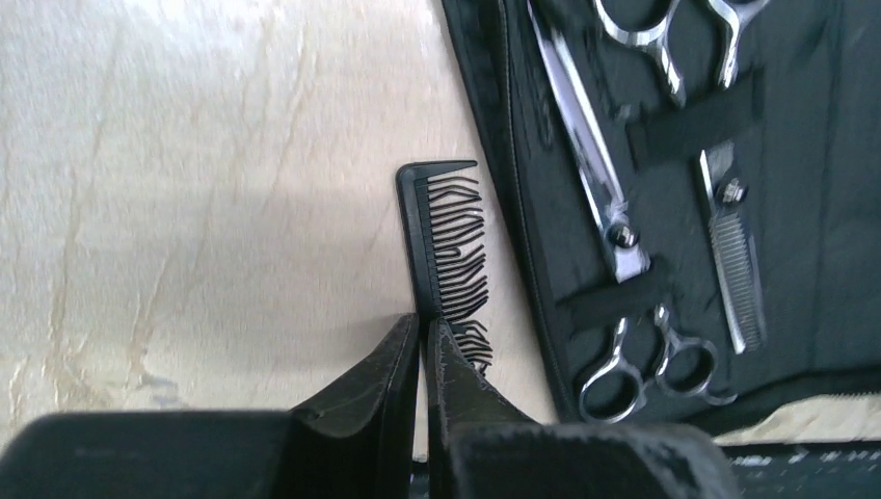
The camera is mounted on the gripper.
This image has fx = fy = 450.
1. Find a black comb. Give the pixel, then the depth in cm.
(436, 239), 13.9 centimeters
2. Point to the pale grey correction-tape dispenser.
There isn't a pale grey correction-tape dispenser in this view.
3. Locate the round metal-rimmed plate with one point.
There isn't a round metal-rimmed plate in this view.
